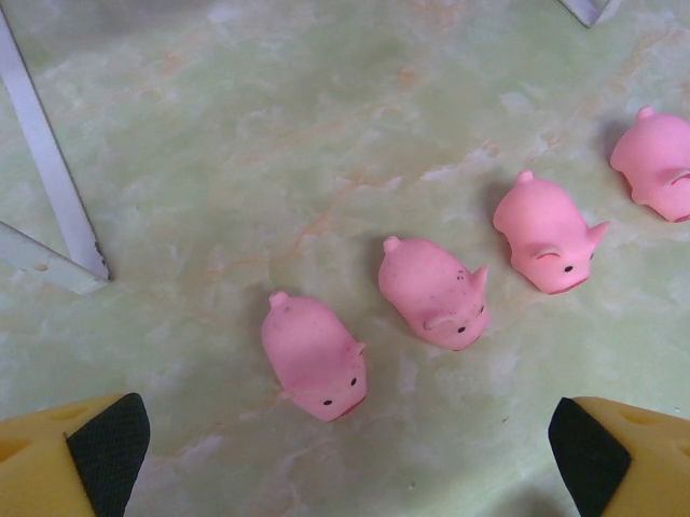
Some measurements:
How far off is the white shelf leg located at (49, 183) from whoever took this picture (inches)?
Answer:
about 7.7 in
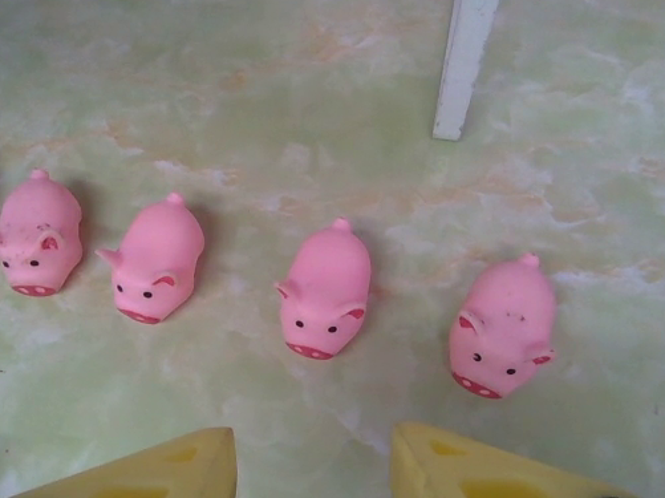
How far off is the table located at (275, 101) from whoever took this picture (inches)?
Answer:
about 9.8 in
